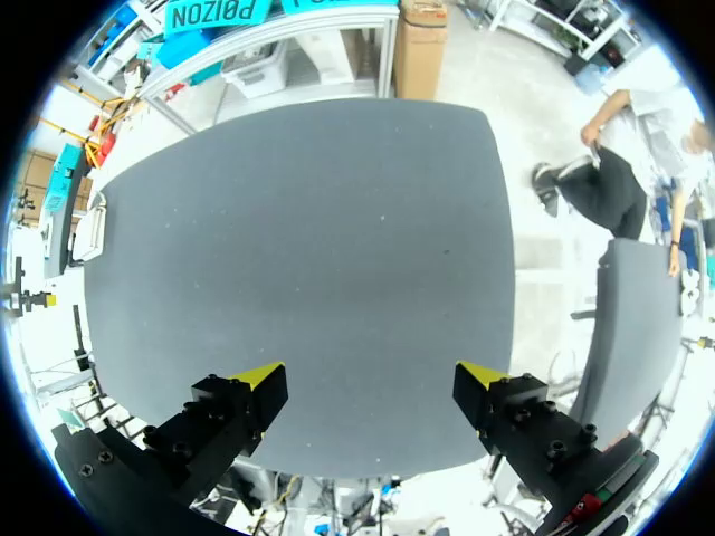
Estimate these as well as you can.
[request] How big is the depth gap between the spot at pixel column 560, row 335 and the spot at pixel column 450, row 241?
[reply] The spot at pixel column 560, row 335 sits deeper in the scene than the spot at pixel column 450, row 241, by 78.5 cm.
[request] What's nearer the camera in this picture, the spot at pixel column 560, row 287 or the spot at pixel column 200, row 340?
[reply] Comparing the spot at pixel column 560, row 287 and the spot at pixel column 200, row 340, the smaller distance from the camera belongs to the spot at pixel column 200, row 340.
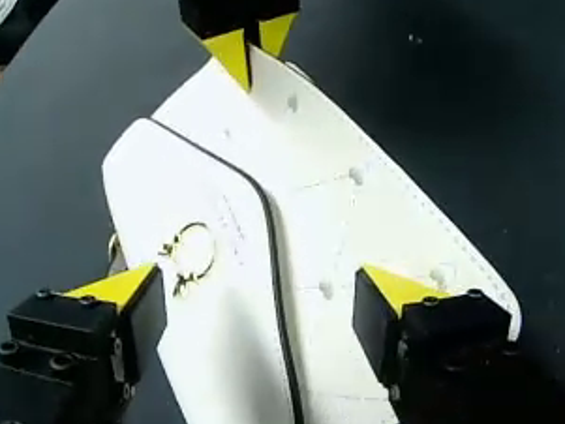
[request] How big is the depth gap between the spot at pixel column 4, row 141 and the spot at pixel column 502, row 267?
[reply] The spot at pixel column 4, row 141 sits deeper in the scene than the spot at pixel column 502, row 267, by 31.0 cm.
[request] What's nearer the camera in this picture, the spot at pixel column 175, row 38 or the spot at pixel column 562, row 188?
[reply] Comparing the spot at pixel column 175, row 38 and the spot at pixel column 562, row 188, the smaller distance from the camera belongs to the spot at pixel column 562, row 188.
